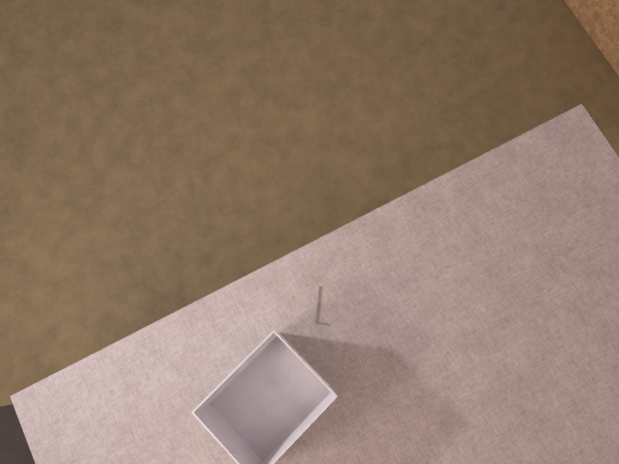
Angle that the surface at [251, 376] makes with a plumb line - 90 degrees
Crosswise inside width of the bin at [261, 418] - 14 centimetres
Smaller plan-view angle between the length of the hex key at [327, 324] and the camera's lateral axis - 83 degrees
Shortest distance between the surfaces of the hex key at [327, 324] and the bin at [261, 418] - 6 centimetres
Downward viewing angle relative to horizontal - 77 degrees
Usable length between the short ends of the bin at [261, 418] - 17 centimetres
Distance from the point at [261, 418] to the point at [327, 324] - 21 centimetres
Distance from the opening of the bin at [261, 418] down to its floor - 13 centimetres
